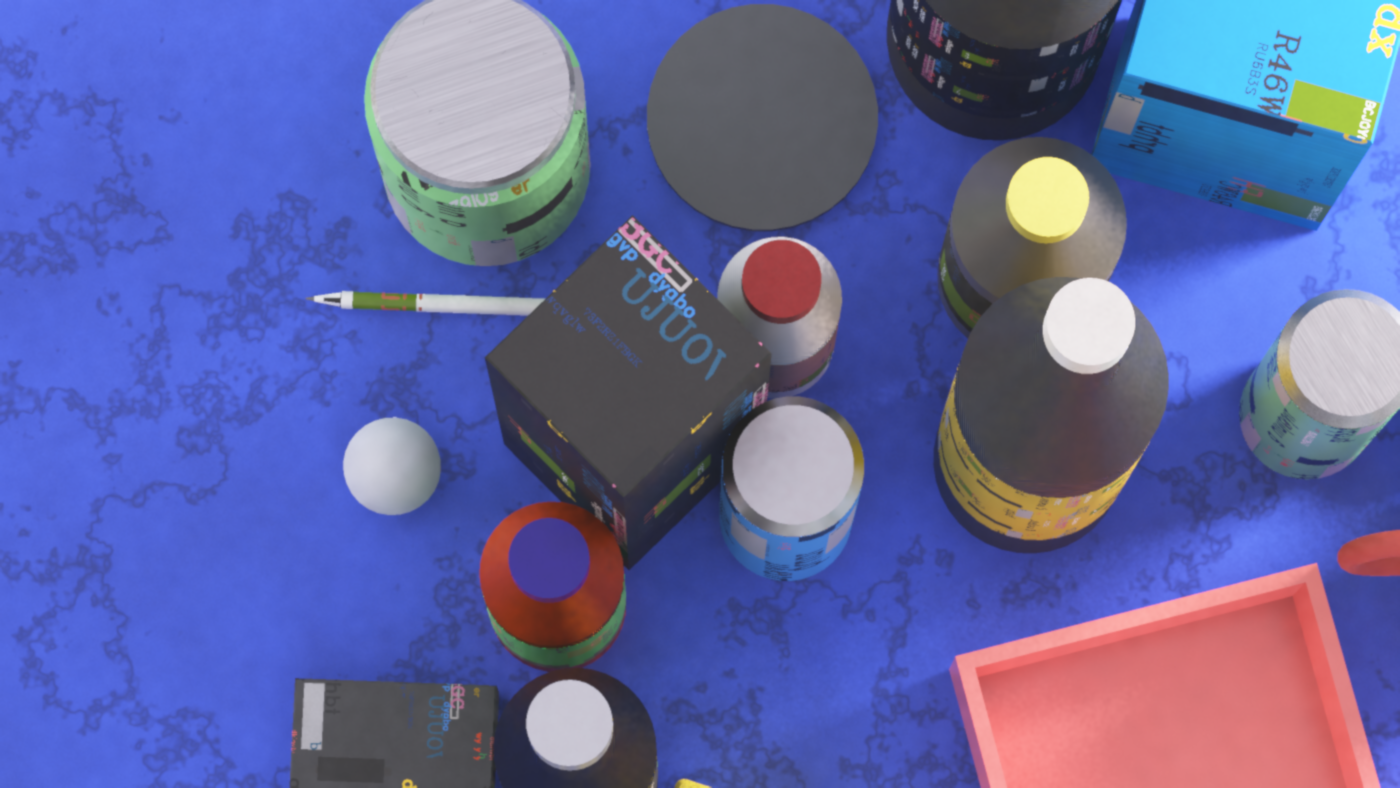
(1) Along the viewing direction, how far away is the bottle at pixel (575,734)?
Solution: approximately 1.70 m
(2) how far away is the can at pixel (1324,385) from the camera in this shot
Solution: approximately 1.82 m
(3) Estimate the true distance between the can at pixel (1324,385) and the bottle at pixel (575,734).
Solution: approximately 0.33 m
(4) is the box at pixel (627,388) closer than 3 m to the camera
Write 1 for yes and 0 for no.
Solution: 1
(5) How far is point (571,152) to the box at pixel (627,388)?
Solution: approximately 0.13 m
